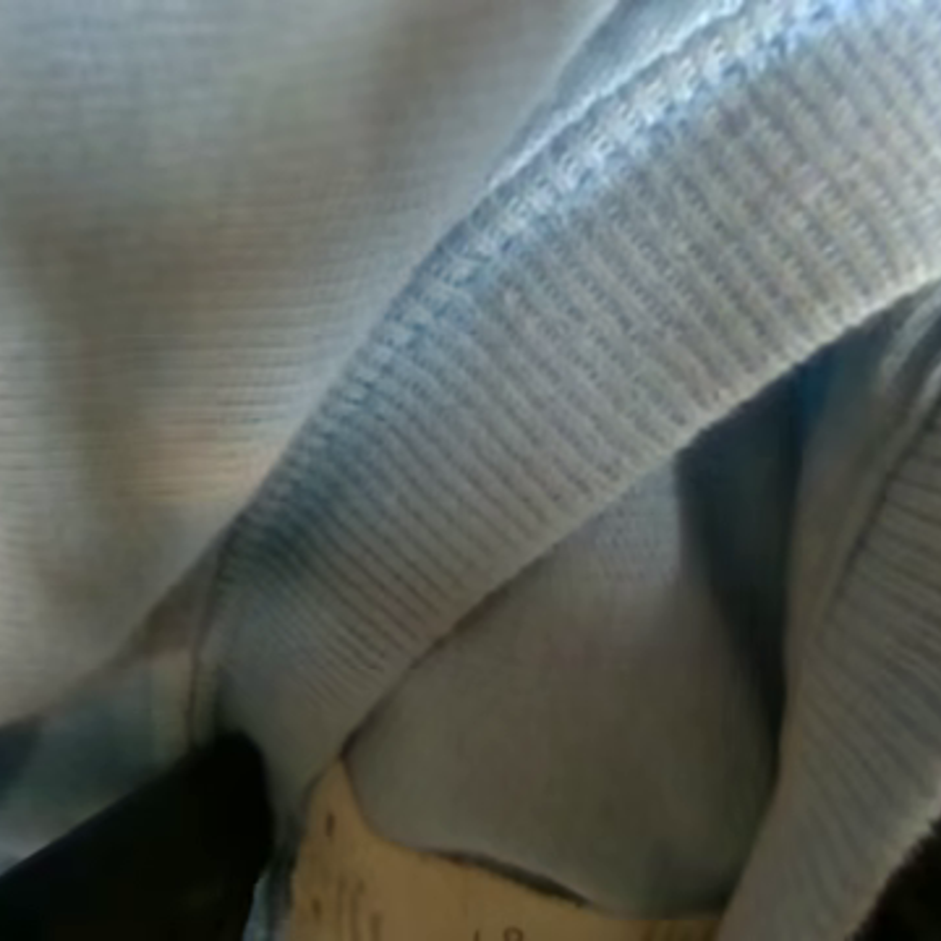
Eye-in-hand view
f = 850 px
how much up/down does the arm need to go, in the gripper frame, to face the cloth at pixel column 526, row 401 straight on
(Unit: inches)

up 1.9 inches

